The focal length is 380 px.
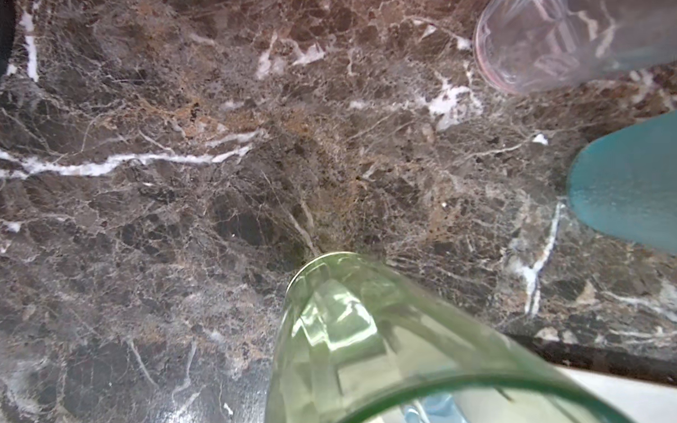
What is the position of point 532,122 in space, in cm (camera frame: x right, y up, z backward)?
(11.8, 5.1, -27.4)

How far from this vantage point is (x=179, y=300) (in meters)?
0.23

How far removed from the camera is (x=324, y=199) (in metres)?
0.25

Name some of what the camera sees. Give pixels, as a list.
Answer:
- tall green glass (405, 387)

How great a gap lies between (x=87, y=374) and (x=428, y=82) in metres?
0.29

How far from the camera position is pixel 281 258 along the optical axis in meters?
0.25

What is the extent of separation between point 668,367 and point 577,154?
15.1 centimetres

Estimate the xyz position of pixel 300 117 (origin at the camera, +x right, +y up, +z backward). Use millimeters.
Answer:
(-26, 55, -247)

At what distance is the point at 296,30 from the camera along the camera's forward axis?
0.24m

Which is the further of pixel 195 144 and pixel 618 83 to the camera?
pixel 618 83

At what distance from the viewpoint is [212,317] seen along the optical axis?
9.40 inches

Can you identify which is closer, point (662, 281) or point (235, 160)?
point (235, 160)

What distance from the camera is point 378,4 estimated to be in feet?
0.83

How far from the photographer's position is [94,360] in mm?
224

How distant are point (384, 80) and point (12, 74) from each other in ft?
0.77

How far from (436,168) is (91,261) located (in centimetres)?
23.2

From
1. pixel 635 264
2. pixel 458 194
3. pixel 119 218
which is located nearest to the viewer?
pixel 119 218

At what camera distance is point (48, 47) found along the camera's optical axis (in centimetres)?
21.7
